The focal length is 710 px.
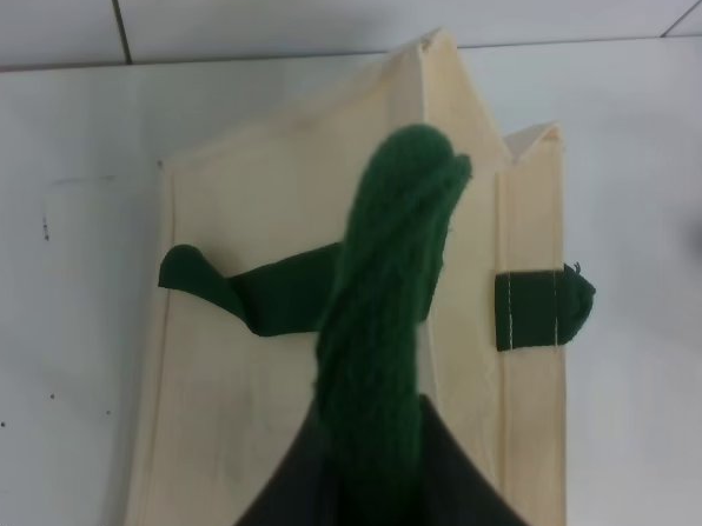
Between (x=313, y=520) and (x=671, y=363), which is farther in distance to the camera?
(x=671, y=363)

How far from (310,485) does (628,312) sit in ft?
1.209

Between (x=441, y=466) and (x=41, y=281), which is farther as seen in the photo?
(x=41, y=281)

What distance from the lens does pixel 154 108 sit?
1.206 ft

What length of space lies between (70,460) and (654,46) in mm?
416

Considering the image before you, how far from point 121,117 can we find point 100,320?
10.4 cm

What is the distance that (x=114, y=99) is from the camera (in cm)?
36.4

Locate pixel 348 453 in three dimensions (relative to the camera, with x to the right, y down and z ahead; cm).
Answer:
(0.0, 2.6, 9.5)

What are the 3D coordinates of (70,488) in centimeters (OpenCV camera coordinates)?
(-12.6, 10.1, 32.1)

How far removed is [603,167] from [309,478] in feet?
1.268

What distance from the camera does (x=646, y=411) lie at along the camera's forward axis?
40.9cm

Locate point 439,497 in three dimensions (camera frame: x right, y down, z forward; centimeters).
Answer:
(1.1, 2.9, 8.8)

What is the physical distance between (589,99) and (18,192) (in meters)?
0.327

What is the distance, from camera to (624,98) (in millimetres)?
448

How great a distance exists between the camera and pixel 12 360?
1.074 feet

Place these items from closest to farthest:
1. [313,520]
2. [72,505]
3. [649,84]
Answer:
[313,520], [72,505], [649,84]

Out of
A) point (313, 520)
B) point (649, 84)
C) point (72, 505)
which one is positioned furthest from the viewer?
point (649, 84)

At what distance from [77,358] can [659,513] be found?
1.051ft

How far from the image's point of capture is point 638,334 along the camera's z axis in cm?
41.8

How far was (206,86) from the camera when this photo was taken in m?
0.376

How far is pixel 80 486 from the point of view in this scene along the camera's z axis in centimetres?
32.2

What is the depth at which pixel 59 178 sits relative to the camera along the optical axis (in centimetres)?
35.0

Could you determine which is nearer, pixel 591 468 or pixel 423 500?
pixel 423 500
